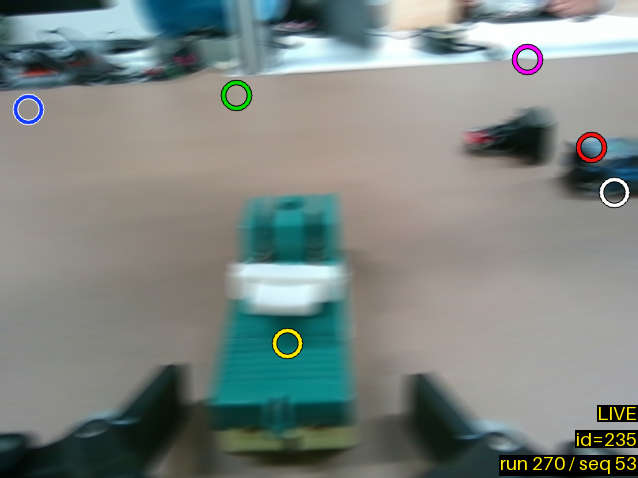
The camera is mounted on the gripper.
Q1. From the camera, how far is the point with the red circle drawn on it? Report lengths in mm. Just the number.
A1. 266

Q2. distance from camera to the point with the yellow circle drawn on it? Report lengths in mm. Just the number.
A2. 133

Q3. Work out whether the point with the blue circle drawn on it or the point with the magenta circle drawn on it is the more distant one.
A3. point with the magenta circle drawn on it

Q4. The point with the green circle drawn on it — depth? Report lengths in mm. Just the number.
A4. 541

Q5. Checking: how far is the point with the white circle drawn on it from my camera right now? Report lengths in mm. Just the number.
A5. 264

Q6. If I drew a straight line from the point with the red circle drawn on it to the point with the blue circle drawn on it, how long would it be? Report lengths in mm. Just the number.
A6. 662

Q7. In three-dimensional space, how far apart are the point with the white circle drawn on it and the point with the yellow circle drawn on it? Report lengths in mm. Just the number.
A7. 260

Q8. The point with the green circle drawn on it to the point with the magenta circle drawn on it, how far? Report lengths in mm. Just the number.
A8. 508

